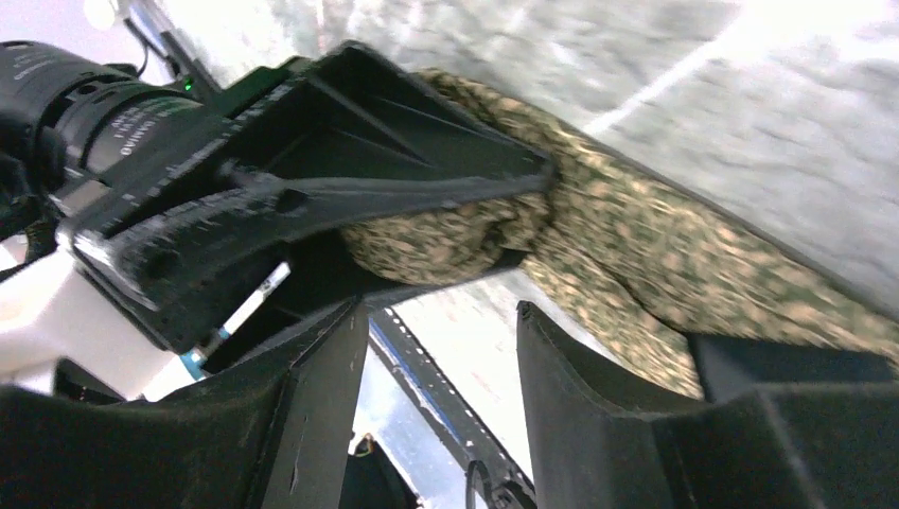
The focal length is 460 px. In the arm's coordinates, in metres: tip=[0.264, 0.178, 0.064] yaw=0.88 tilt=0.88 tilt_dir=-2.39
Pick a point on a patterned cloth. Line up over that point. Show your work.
Patterned cloth: pixel (653, 269)
Going straight down, the gripper lands at: (553, 237)
Error right in the image ≈ 0.039 m
Error up in the image ≈ 0.017 m (measured in the arm's xy plane; from this camera angle, the point appears below the landing spot)
Image right, in the arm's axes = (cos(yaw), sin(yaw)) = (cos(0.88), sin(0.88)) = (0.637, 0.771)
Image up, in the arm's axes = (-sin(yaw), cos(yaw)) = (-0.771, 0.637)
Move = error right * image right + error up * image up = 0.039 * (0.637, 0.771) + 0.017 * (-0.771, 0.637) = (0.012, 0.041) m
Target = tip + move = (0.264, 0.178) + (0.012, 0.041) = (0.276, 0.219) m
Length of the move = sqrt(0.012^2 + 0.041^2) = 0.043 m
Lined up before the move (within 0.02 m)? 0.043 >= 0.02, so no
